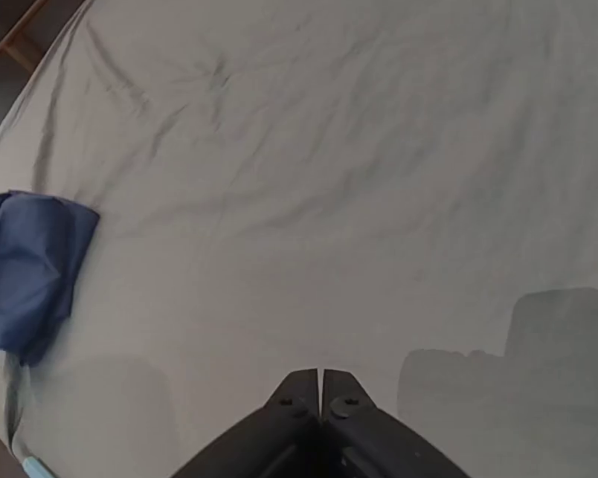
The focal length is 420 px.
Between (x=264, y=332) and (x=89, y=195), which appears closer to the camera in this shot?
(x=264, y=332)

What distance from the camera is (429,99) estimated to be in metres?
0.244

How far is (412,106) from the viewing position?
0.248 metres

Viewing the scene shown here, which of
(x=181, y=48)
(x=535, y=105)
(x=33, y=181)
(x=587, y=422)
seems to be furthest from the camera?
(x=33, y=181)

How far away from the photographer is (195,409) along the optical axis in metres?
0.236

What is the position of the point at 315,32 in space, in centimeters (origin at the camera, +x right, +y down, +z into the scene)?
(1.3, -17.8, 33.5)

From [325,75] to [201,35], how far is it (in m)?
0.230

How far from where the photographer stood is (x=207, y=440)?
0.224 m

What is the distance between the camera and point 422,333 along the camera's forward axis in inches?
7.47

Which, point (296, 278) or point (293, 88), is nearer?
point (296, 278)

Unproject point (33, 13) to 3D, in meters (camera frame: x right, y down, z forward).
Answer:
(-0.877, -0.694, 1.059)

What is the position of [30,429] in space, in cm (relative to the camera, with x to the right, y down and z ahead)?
(-24.2, 17.7, 31.1)

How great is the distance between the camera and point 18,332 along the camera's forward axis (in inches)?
12.88

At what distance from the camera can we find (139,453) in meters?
0.243

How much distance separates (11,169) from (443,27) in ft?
2.274

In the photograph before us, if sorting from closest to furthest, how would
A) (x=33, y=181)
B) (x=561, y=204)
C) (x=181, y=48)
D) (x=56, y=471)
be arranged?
(x=561, y=204)
(x=56, y=471)
(x=181, y=48)
(x=33, y=181)

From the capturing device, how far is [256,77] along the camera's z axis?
0.347m

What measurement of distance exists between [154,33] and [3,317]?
16.92 inches

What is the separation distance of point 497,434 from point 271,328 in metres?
0.130

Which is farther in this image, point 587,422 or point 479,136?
point 479,136

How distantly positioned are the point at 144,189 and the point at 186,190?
0.059 meters

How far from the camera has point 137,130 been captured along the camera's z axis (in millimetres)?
416

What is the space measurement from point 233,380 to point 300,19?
31.3 cm
